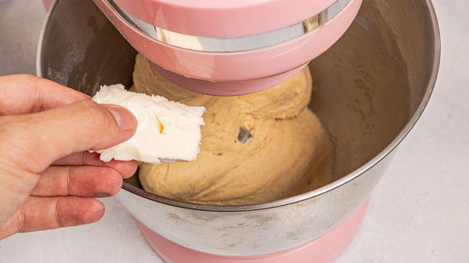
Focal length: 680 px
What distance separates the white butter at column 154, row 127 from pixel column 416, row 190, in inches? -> About 11.1 inches.
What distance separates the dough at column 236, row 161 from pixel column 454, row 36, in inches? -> About 10.9 inches.
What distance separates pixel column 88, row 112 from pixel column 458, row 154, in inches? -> About 14.1 inches.
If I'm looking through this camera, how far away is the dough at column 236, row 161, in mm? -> About 526 millimetres.
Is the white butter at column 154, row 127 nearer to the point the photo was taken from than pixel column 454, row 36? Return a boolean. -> True
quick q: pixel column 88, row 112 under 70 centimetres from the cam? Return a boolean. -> True
